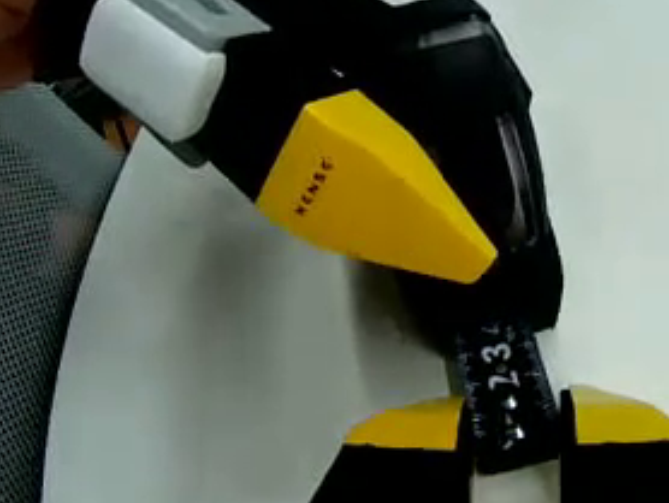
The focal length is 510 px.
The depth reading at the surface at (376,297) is 174 millimetres.
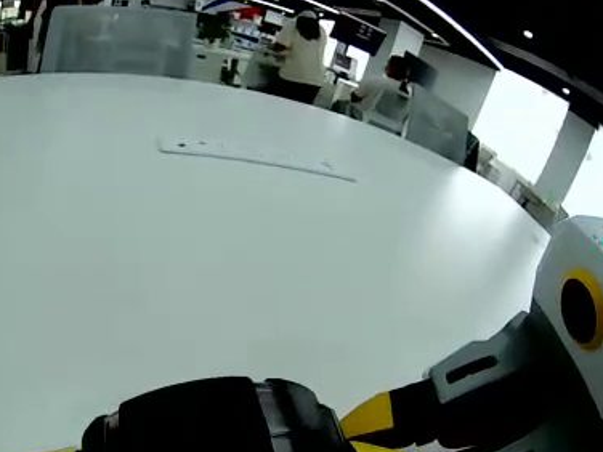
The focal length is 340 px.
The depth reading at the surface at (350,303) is 266 millimetres.
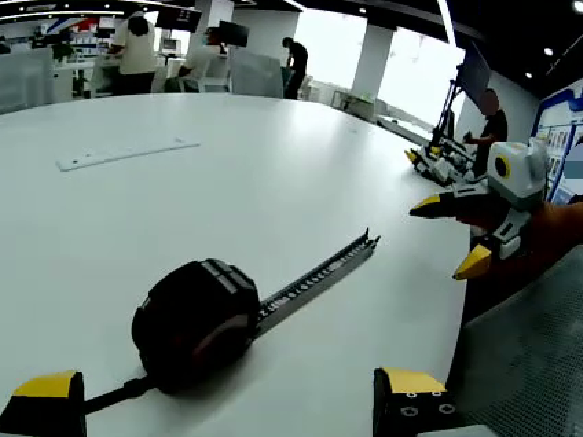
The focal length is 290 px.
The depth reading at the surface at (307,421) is 176 millimetres.
